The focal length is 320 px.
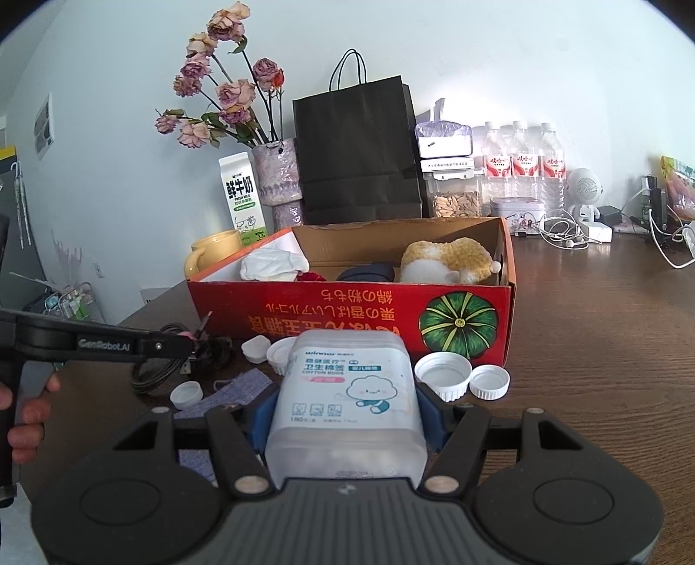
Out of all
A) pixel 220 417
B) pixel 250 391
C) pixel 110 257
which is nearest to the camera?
pixel 220 417

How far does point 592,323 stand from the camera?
0.841ft

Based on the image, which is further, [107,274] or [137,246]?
[107,274]

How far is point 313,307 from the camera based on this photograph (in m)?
0.272

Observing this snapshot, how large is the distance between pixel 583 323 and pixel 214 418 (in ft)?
1.067

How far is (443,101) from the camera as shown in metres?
0.478

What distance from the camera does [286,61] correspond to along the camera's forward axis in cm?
62.3

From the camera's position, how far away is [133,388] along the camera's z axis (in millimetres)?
284

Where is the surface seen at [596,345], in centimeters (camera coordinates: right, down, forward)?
(22.3, 2.9, 22.7)

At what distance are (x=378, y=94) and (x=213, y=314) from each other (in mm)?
513

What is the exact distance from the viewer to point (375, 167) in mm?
604

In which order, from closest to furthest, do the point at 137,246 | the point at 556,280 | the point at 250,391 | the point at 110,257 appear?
the point at 250,391 → the point at 556,280 → the point at 137,246 → the point at 110,257

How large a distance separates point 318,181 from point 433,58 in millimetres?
392

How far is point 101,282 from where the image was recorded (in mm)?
1381

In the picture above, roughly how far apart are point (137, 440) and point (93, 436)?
0.255 metres

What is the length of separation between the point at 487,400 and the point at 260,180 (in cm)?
67.3

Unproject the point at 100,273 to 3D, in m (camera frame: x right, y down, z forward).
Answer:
(-1.319, -0.215, 1.350)

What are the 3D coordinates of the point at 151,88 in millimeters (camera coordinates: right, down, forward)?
(-689, -789, 771)

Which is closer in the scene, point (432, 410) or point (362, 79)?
point (432, 410)

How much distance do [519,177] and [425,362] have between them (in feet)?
1.780

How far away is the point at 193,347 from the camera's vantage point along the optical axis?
20.3cm

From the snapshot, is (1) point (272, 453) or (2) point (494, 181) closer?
(1) point (272, 453)

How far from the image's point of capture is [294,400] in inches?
4.37
